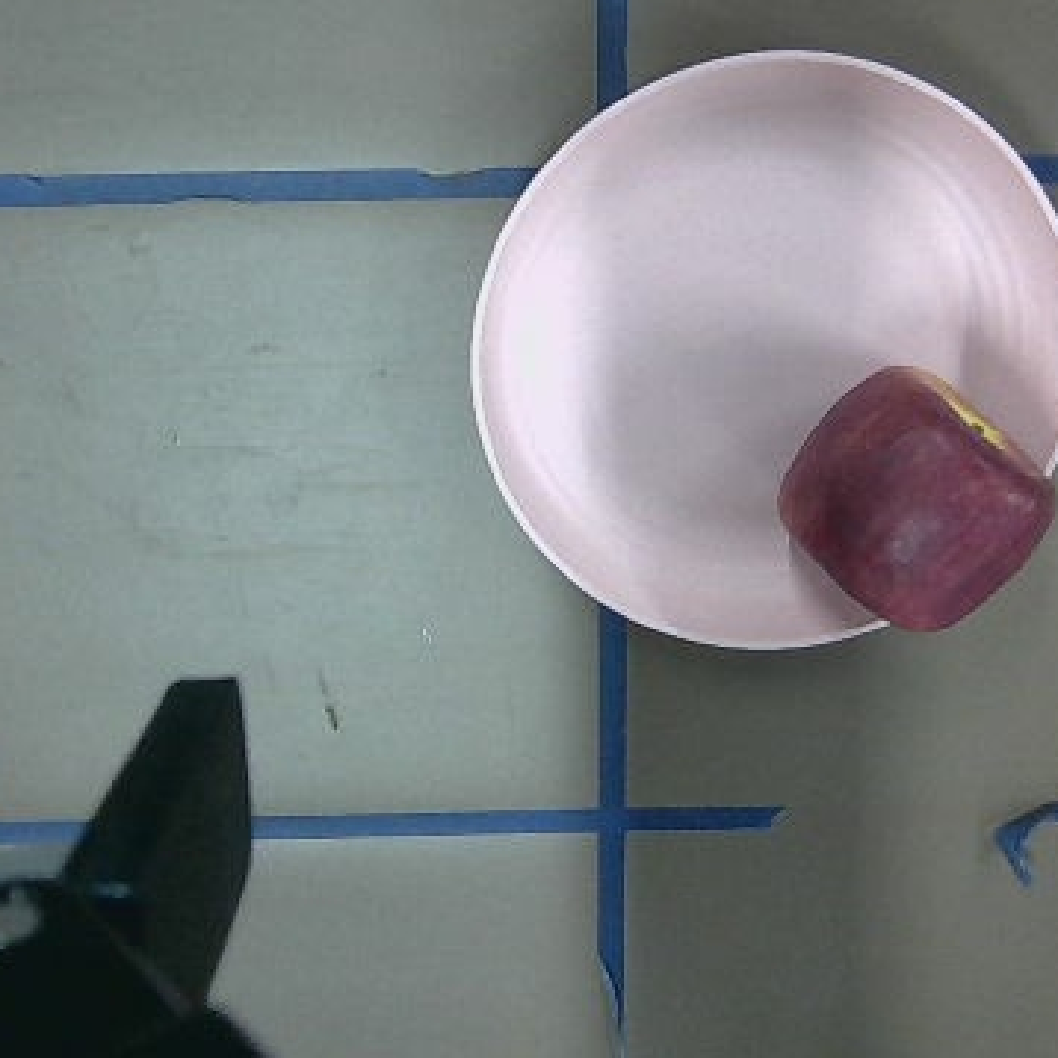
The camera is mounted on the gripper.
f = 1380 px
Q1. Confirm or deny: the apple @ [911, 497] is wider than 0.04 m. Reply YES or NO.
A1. YES

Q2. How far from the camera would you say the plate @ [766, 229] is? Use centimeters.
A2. About 45.5 cm

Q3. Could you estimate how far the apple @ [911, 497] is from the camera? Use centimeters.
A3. About 40.5 cm

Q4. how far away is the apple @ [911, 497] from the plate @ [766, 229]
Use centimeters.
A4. About 10.4 cm

